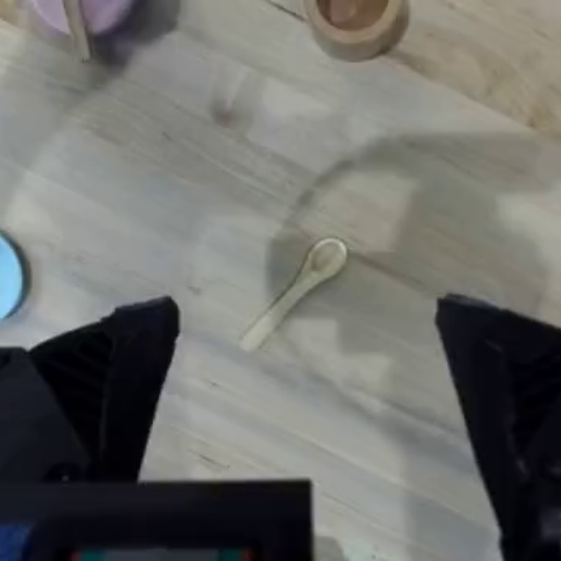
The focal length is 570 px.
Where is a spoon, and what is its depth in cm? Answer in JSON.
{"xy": [296, 292], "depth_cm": 42.7}
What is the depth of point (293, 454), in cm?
45.3
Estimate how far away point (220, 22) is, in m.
0.398
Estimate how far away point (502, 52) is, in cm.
38.5
